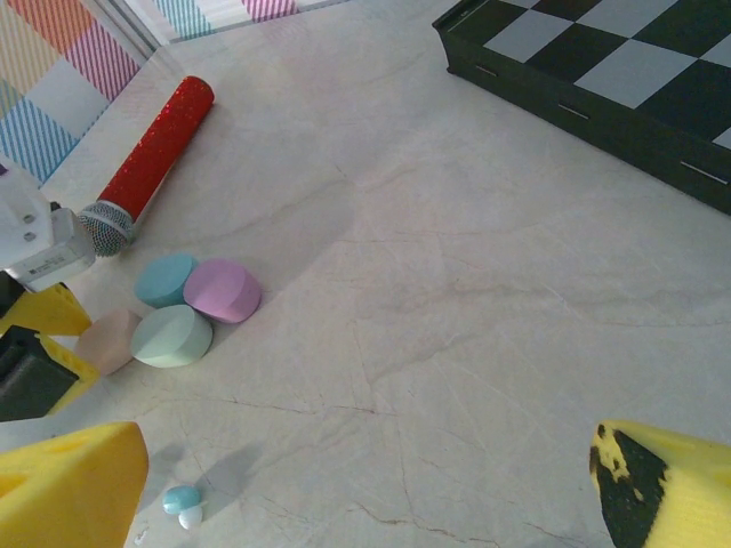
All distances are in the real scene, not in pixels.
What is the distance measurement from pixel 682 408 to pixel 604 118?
152mm

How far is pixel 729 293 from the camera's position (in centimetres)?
19.7

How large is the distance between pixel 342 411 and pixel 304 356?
0.153 ft

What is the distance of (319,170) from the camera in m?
0.37

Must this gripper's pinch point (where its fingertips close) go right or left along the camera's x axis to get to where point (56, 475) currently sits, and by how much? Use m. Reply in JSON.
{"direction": "left", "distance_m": 0.048}

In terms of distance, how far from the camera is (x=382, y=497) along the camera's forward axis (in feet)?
0.71

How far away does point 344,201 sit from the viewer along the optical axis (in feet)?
1.11

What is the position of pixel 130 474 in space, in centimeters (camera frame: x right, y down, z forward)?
(-4.5, 3.9, 8.8)

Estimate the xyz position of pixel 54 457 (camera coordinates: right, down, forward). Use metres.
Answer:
(-0.051, 0.030, 0.074)

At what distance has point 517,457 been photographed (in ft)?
0.66

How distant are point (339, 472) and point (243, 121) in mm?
377

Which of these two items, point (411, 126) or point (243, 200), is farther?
point (243, 200)

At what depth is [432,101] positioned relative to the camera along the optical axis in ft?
1.17

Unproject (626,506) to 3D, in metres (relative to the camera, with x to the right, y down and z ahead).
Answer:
(0.048, 0.042, 0.081)

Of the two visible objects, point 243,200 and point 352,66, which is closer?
point 243,200

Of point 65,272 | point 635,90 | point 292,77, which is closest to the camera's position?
point 635,90

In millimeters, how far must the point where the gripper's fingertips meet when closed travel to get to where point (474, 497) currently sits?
133

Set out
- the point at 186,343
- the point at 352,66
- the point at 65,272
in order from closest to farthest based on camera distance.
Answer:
the point at 65,272 < the point at 186,343 < the point at 352,66

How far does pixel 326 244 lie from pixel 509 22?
196mm

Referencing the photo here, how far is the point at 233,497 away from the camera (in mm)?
250

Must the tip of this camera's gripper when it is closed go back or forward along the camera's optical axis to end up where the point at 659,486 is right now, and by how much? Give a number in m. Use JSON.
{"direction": "back", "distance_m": 0.021}

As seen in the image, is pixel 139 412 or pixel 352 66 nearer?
pixel 139 412

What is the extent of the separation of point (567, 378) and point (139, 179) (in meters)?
0.42

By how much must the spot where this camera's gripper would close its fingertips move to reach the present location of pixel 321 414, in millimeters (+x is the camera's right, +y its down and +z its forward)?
(-23, 44, 161)

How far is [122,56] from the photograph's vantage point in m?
0.76

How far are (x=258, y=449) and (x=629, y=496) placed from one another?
0.22 meters

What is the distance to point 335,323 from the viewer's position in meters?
0.28
